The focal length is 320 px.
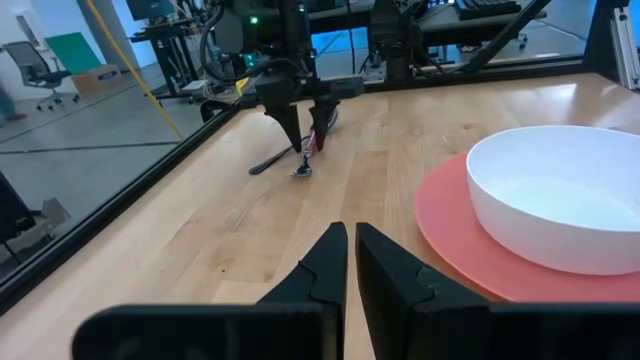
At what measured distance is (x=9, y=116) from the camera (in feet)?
16.314

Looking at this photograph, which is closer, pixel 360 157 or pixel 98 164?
pixel 360 157

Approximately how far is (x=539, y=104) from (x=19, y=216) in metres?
2.499

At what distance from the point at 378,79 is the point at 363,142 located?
0.939 ft

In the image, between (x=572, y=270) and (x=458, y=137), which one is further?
(x=458, y=137)

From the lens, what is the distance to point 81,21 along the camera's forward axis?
5.117 meters

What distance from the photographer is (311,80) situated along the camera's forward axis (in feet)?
1.445

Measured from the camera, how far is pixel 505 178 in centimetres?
32.8

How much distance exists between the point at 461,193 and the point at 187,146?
47.1 cm

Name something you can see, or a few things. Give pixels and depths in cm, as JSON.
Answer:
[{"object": "fork", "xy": [302, 170], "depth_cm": 44.6}]

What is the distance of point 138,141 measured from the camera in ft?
10.702

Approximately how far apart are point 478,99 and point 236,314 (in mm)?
651

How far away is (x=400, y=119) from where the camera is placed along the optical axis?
56.5 centimetres

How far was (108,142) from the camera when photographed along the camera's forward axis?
3380mm

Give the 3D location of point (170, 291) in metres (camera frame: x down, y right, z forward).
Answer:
(0.102, -0.143, 0.302)

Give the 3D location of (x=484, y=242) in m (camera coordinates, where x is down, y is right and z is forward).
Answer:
(0.051, 0.140, 0.278)

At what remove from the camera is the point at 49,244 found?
14.60 inches

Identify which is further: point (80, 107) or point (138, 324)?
point (80, 107)
